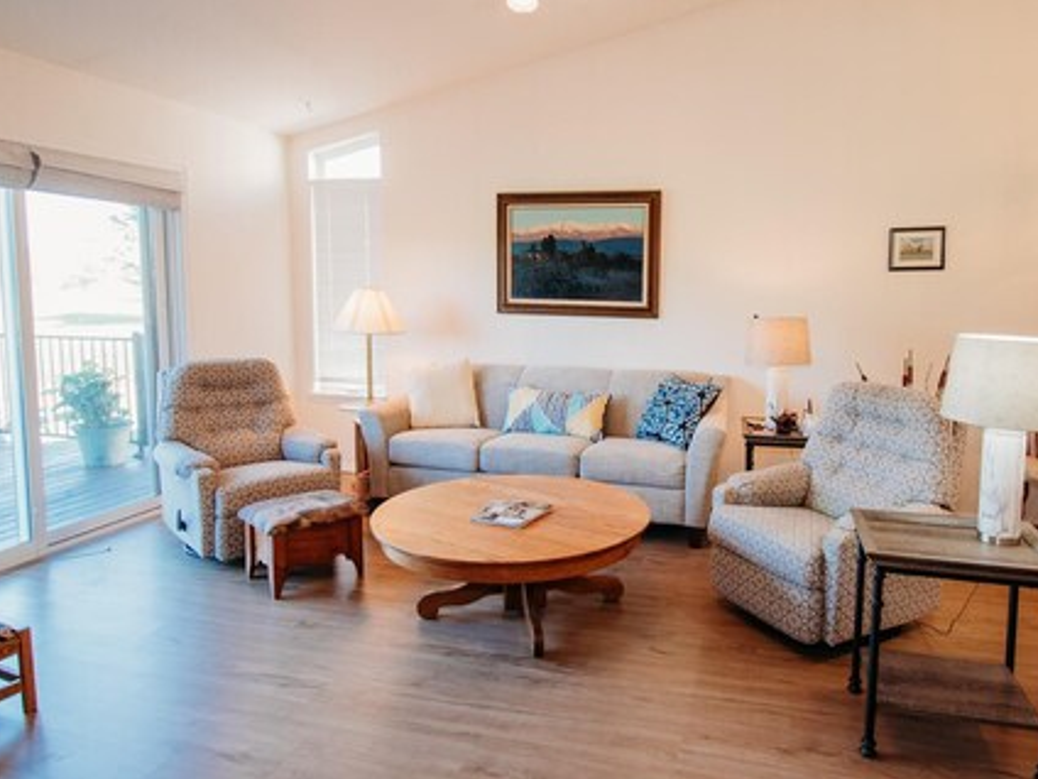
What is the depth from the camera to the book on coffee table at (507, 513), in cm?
306.7
